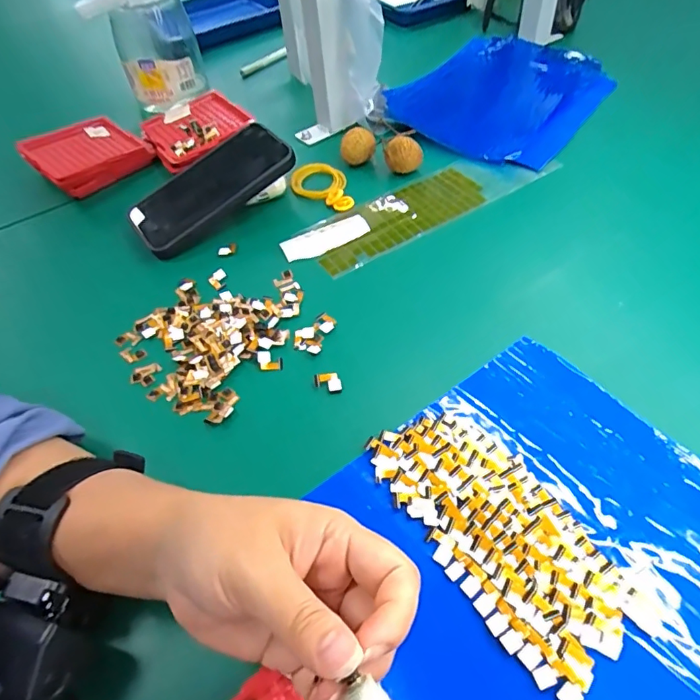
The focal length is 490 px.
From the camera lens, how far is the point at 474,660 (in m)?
0.240

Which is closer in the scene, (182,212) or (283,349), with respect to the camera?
(283,349)

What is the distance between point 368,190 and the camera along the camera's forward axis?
0.525 metres

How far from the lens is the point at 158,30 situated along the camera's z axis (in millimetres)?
614

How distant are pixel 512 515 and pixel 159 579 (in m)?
0.186

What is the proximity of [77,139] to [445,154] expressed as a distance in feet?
1.310

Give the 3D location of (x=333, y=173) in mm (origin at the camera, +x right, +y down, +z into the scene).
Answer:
(-17, -180, 505)

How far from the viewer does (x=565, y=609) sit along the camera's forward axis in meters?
0.248

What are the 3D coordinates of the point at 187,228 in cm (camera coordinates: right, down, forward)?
(-14.3, -10.7, 43.4)

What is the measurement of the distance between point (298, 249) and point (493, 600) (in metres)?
0.311

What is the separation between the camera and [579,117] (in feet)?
1.804

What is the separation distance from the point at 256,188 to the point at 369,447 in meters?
0.265

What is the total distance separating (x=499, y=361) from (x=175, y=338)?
9.58 inches

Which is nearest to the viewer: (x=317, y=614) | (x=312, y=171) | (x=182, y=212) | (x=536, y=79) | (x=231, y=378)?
(x=317, y=614)

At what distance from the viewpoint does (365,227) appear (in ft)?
1.489

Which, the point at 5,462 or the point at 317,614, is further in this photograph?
the point at 5,462

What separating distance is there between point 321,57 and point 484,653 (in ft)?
1.692

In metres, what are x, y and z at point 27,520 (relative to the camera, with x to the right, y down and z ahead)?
(-0.149, 0.079, 0.228)

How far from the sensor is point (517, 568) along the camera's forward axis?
26.2 centimetres

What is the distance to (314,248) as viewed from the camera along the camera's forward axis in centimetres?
44.1

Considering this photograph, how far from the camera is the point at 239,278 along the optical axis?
422mm

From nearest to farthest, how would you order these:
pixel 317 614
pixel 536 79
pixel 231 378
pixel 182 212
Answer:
pixel 317 614 → pixel 231 378 → pixel 182 212 → pixel 536 79

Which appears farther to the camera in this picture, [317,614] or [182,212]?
[182,212]
